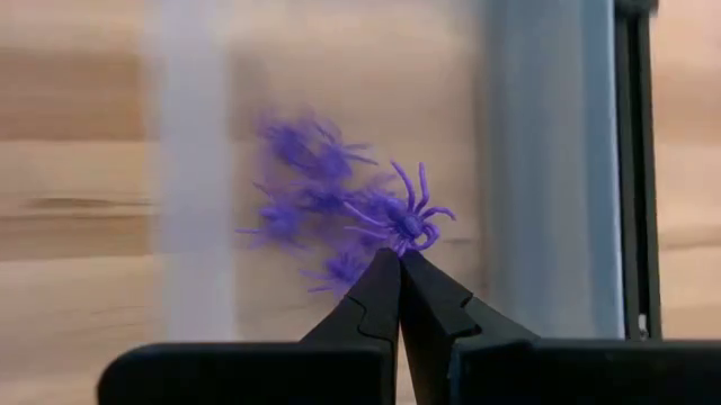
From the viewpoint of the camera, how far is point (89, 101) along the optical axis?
0.14 metres

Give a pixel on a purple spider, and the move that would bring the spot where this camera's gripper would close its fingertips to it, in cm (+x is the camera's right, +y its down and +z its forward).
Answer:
(402, 217), offset (0.5, -1.2, 4.9)

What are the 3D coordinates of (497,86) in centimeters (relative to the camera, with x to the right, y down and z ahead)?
(5.9, -5.3, 16.7)

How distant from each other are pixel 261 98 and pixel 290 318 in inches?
3.57

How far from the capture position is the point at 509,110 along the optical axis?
6.52 inches

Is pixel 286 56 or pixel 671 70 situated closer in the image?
pixel 286 56

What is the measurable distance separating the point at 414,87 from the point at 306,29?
0.168 feet

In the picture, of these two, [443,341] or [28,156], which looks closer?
[443,341]

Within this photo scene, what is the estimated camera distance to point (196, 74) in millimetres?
144

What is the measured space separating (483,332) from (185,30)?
152 millimetres

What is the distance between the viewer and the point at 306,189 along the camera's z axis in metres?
0.15

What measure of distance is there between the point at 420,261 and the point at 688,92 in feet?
0.66

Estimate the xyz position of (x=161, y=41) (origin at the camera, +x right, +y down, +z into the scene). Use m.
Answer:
(-0.080, -0.063, 0.141)

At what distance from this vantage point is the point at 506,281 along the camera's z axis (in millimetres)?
168

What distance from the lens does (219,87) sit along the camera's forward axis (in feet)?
0.48

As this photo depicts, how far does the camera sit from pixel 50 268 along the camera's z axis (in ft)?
0.43

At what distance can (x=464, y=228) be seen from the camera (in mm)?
164

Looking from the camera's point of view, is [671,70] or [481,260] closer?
[481,260]
